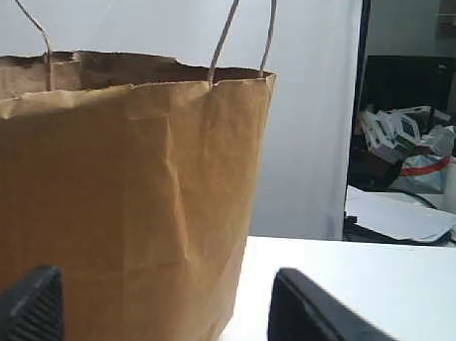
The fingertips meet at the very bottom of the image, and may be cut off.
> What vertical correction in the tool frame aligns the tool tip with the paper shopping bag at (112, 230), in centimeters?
You'd move 5.2 centimeters down.
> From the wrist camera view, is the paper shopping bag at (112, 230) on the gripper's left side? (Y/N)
Y
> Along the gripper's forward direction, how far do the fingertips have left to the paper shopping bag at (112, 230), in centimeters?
I'd say 16.9 centimeters.
